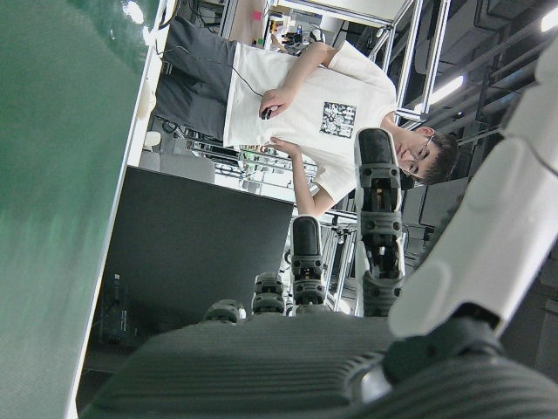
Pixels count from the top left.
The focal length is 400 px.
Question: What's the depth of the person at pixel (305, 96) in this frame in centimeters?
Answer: Along the camera's viewing axis, the person at pixel (305, 96) is 147.9 cm out.

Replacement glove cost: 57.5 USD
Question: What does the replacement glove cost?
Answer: 57.5 USD

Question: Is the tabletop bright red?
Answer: No, the tabletop is green.

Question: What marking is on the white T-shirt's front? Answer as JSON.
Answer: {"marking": "dark square graphic print"}

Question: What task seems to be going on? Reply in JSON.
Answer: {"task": "someone holding a small dark object stands facing a robotic hand, possibly operating or testing it"}

